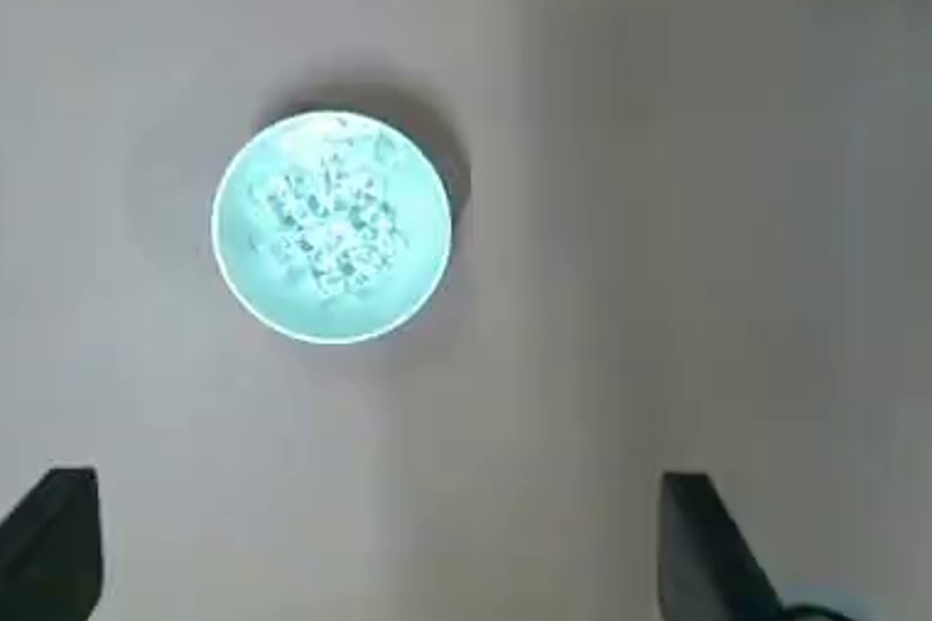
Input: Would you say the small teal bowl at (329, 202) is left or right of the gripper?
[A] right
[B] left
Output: B
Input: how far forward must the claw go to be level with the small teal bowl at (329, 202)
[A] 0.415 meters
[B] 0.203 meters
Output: A
